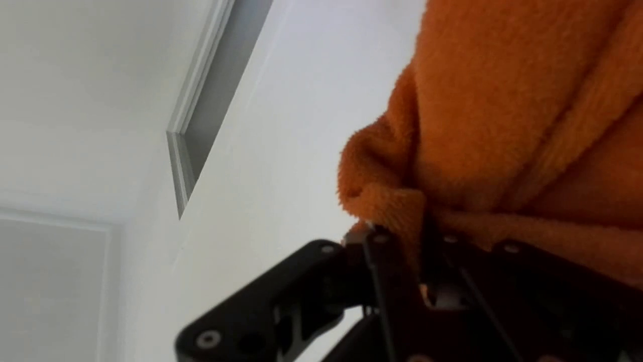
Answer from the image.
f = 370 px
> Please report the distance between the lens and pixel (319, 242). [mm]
121 mm
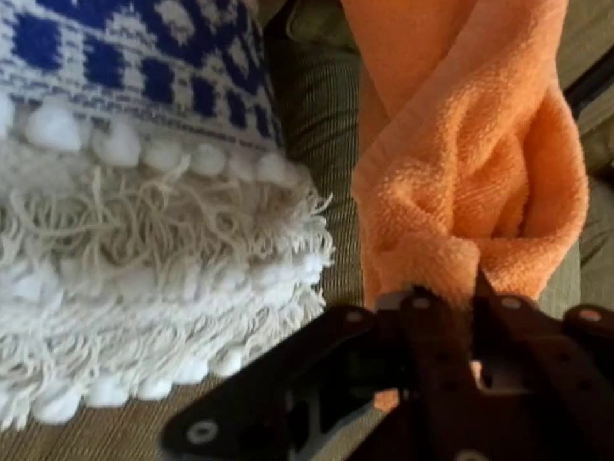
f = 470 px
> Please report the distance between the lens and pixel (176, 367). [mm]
253 mm
